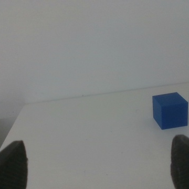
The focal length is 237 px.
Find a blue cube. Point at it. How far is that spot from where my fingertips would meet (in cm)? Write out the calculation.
Where the fingertips would meet: pixel (101, 156), depth ~ 11.9 cm
Blue cube: pixel (170, 110), depth ~ 42.3 cm
Ahead = object depth - fingertip depth = 42.3 - 11.9 = 30.4 cm
Right of the fingertips ~ 13.3 cm
Down from the fingertips ~ -0.2 cm
Distance = sqrt(ahead**2 + right**2 + down**2) = sqrt(30.4**2 + 13.3**2 + (-0.2)**2) = 33.2 cm
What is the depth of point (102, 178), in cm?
34.8
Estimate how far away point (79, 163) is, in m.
0.39
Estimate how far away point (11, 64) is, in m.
0.59
